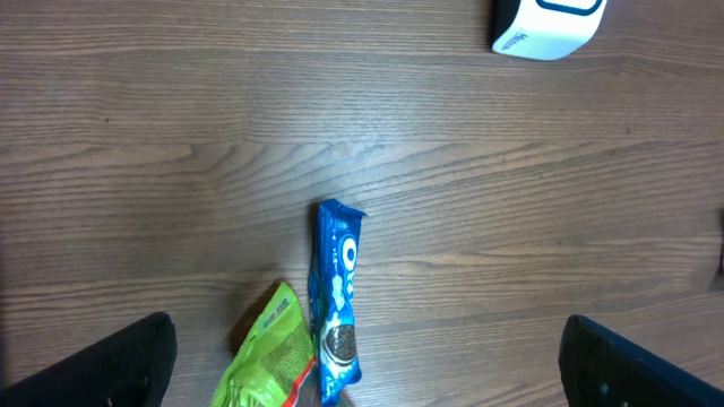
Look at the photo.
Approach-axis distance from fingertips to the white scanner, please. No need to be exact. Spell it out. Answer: Thirty-one centimetres
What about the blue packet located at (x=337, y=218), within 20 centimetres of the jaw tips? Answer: Nope
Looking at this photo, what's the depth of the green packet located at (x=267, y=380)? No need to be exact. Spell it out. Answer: Thirty centimetres
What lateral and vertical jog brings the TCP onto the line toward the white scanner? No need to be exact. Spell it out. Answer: Right seventeen centimetres, up seven centimetres
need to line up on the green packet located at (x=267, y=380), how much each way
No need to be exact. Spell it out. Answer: Left eight centimetres, down nineteen centimetres
